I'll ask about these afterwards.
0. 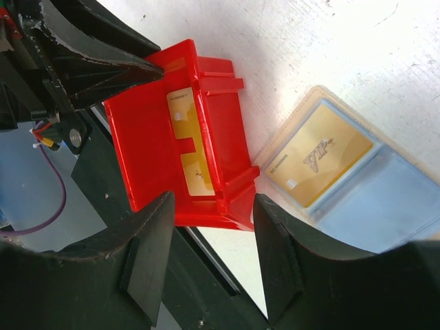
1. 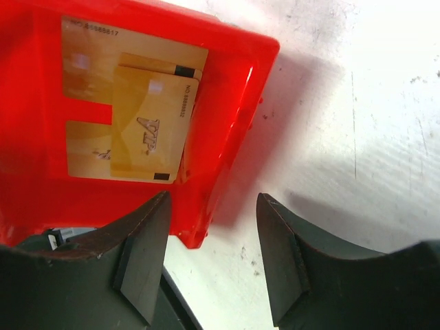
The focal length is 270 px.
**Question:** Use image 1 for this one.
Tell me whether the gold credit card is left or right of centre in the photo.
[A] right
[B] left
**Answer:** B

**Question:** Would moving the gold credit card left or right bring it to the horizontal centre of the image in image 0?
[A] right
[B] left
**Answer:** B

